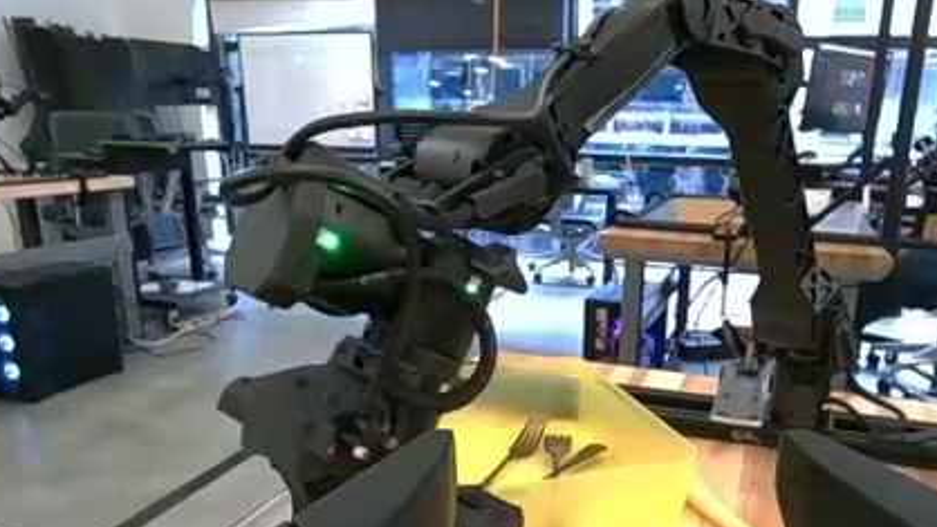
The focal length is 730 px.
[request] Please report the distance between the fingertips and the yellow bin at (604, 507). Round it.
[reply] 42 cm
